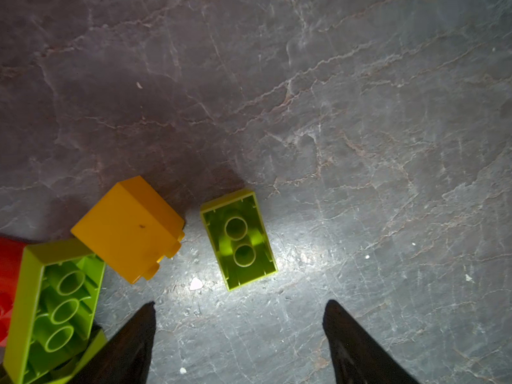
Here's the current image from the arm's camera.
(1) From the small green brick at column 238, row 239, in which camera directions and by how much does the long green brick at column 58, row 305 lie? Left/right, up/down, forward/back please.
Solution: Left 9.4 centimeters, down 3.0 centimeters and back 1.1 centimeters
(2) To reach the yellow brick at column 128, row 229, which vertical direction in the picture must the long green brick at column 58, row 305 travel?
Solution: Up
(3) So in this frame, is the yellow brick at column 128, row 229 off to the left or the right of the gripper?
Solution: Left
